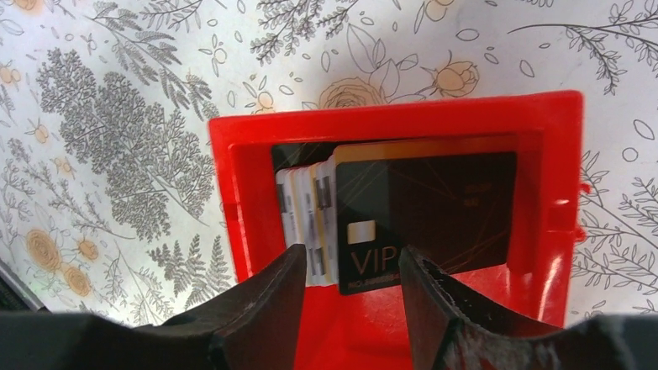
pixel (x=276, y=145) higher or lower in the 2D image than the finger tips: higher
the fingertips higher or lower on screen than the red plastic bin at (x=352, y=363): higher
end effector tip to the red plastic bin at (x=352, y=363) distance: 10.7 cm
